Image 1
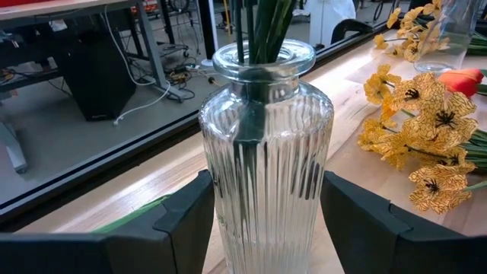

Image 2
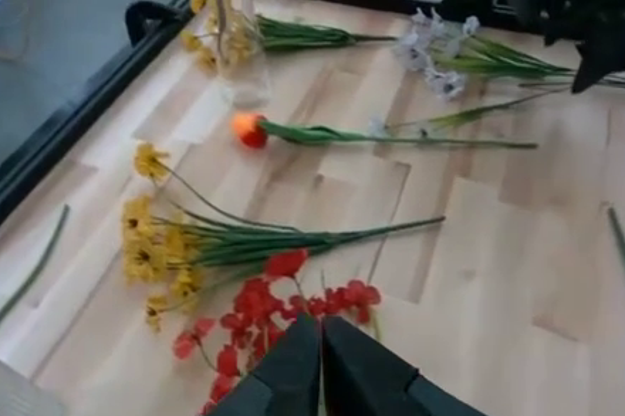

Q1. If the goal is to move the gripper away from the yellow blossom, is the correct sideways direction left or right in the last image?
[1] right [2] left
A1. 1

